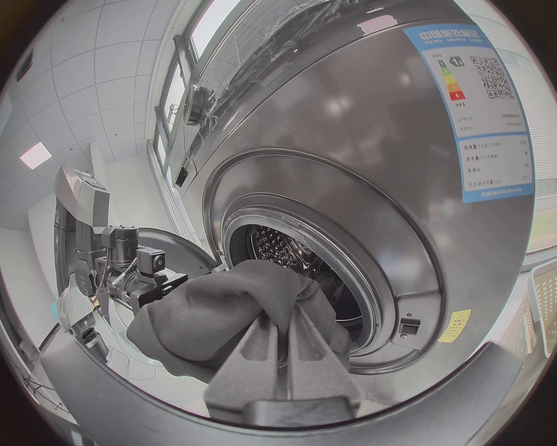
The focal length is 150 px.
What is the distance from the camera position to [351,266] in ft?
0.433

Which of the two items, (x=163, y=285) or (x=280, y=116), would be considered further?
(x=163, y=285)

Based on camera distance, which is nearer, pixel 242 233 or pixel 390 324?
pixel 390 324

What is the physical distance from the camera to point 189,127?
0.205 meters

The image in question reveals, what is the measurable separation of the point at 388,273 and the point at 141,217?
154.75 inches

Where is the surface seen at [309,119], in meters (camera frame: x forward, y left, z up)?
(0.095, -0.022, 0.075)

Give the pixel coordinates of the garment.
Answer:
[209, 314]

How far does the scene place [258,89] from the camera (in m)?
0.104

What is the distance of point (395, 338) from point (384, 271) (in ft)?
0.342

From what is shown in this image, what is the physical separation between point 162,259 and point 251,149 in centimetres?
19.1

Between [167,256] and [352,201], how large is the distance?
0.397 meters

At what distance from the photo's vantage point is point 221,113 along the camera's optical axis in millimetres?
141

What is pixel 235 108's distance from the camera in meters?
0.129

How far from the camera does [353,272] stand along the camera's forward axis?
13.2 centimetres

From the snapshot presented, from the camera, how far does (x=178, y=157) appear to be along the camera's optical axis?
271mm

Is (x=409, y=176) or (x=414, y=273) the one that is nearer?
(x=409, y=176)

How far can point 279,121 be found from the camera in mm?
110

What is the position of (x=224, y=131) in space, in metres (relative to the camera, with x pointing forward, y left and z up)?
(0.154, 0.063, 0.106)
